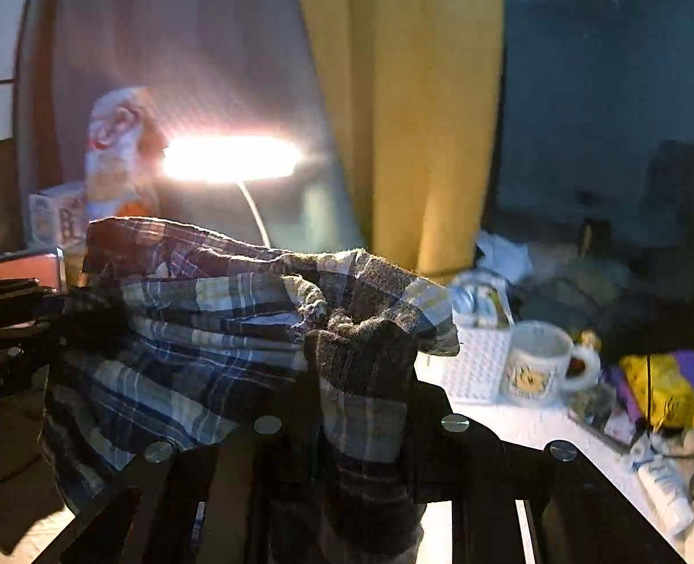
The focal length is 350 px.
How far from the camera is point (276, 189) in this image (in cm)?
44.1

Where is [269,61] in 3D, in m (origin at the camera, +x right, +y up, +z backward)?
(-0.094, 0.258, -0.349)

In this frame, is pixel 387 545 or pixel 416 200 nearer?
pixel 387 545

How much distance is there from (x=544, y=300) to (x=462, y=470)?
1.570ft

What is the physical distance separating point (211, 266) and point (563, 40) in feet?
2.008

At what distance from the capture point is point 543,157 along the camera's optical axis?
45.4 cm

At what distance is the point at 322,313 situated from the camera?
0.112 m

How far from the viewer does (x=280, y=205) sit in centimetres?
45.9

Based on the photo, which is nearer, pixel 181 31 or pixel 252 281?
pixel 252 281

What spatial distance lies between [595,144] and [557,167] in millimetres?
89

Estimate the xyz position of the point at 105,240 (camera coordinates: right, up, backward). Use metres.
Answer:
(-0.139, 0.022, -0.167)

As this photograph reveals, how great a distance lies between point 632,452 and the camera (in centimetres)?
27.9

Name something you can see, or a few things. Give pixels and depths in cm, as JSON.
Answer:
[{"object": "mug", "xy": [541, 362], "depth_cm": 37.9}, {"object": "white basket", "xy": [478, 362], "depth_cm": 39.9}, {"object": "pants", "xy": [202, 333], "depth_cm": 13.7}, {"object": "white table", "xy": [507, 425], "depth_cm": 37.8}]

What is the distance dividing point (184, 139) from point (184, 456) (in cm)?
52.7

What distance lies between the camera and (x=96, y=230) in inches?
6.57

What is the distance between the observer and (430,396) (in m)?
0.092

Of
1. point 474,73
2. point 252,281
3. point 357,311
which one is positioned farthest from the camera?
point 474,73

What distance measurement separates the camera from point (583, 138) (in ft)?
1.420
